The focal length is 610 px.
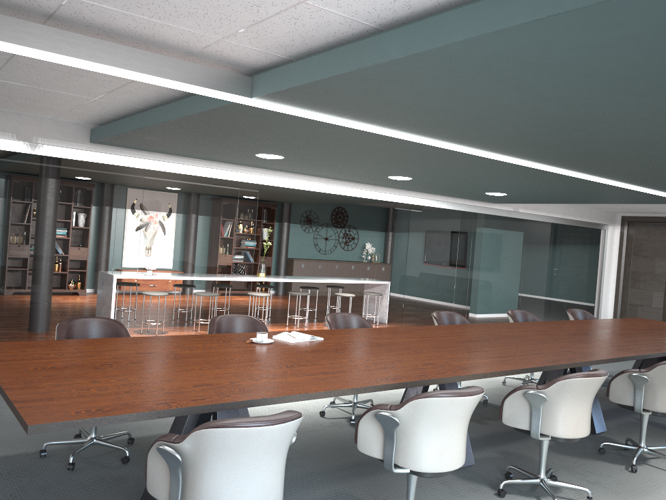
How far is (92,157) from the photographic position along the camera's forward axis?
5.47 m

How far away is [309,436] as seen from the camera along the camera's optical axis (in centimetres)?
413

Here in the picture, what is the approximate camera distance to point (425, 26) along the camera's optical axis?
6.92ft

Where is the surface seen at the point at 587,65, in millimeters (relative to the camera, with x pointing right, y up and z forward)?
(894, 650, 2135)

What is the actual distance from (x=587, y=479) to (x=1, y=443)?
11.6 ft

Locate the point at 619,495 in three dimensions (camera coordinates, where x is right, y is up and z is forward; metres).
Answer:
(1.66, -1.42, 3.52)

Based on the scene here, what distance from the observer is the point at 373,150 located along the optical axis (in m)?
4.53

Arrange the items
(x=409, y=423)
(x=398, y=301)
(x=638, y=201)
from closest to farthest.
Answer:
(x=409, y=423)
(x=638, y=201)
(x=398, y=301)

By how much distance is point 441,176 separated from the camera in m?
5.89

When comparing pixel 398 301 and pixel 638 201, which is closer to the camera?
pixel 638 201

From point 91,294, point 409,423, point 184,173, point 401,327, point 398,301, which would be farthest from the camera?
point 398,301

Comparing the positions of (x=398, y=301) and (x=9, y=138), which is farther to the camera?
(x=398, y=301)

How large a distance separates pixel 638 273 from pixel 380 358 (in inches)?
351

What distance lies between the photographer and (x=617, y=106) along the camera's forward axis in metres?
2.67

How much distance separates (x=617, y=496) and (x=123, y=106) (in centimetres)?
409

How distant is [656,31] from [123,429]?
12.1 feet

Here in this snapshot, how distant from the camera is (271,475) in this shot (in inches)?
80.9

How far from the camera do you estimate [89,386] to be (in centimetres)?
235

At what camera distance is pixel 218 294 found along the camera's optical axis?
6349mm

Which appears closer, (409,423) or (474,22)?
(474,22)

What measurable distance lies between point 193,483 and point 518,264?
817 centimetres

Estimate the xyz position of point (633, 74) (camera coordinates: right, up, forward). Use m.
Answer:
(1.09, 0.64, 2.20)

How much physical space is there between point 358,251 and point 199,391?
501 inches
